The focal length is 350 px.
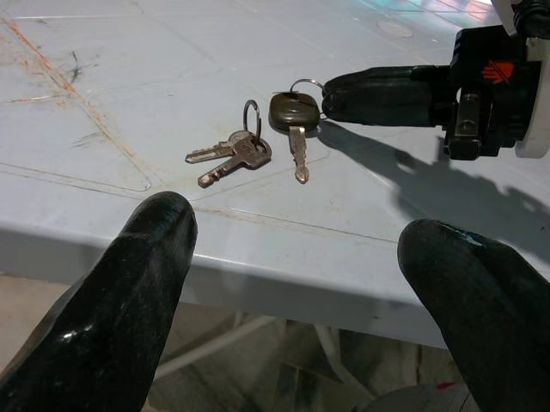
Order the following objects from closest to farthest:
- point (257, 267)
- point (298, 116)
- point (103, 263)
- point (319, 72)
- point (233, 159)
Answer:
point (103, 263) → point (257, 267) → point (233, 159) → point (298, 116) → point (319, 72)

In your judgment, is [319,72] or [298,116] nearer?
[298,116]

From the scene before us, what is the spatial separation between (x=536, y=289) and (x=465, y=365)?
23mm

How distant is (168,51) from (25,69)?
9.5 cm

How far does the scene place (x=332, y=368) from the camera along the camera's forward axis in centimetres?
83.1

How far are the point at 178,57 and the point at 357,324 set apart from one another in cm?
22.7

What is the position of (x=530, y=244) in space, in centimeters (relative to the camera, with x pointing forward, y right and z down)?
(19.8, 14.6, 2.2)

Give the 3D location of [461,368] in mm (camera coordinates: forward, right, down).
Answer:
(76, 41, 36)

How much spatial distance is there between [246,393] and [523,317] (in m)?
0.851

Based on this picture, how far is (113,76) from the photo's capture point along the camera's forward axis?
0.229 metres

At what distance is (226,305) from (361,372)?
0.808 m

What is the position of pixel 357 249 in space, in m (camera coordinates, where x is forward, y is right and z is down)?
(0.169, 0.039, 0.021)

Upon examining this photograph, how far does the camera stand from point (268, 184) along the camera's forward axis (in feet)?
0.617

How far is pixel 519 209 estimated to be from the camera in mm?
218

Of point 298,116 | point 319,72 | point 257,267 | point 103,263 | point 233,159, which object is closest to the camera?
point 103,263

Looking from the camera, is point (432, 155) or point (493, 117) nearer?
point (493, 117)

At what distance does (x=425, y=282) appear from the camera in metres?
0.090

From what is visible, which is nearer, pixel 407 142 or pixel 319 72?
pixel 407 142

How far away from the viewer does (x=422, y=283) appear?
0.092 m

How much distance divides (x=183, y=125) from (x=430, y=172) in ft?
0.524

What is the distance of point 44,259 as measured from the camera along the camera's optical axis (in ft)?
0.503

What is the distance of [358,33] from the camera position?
382 millimetres

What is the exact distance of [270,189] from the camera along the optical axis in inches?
7.32
